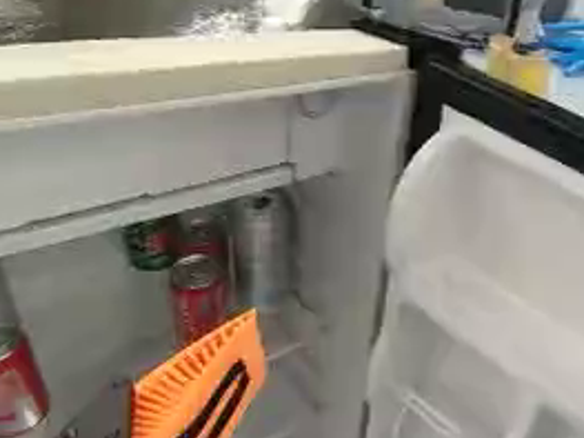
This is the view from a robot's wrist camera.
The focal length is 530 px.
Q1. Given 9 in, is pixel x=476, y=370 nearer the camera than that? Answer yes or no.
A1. no

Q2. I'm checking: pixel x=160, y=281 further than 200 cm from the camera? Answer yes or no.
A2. no

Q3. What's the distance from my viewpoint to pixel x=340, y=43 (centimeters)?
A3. 40.6 cm

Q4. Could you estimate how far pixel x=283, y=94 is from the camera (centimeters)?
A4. 39.2 cm

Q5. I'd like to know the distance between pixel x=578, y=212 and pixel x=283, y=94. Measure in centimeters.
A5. 22.7 cm

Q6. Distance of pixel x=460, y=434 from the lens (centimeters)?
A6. 46.2 cm

